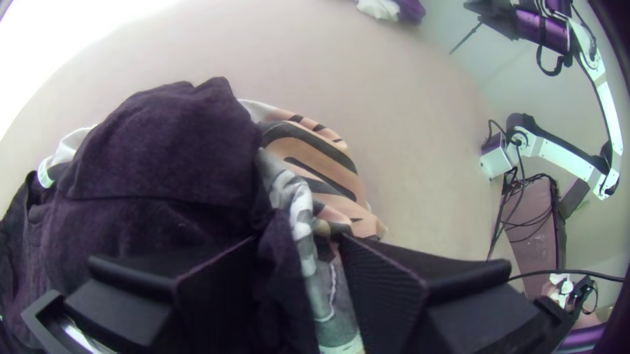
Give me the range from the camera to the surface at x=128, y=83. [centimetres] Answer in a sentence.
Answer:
It's 20.6 centimetres away.
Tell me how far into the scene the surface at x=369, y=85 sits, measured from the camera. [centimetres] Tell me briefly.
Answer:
30.2 centimetres from the camera.
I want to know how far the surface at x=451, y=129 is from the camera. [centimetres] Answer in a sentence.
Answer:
It's 33.7 centimetres away.
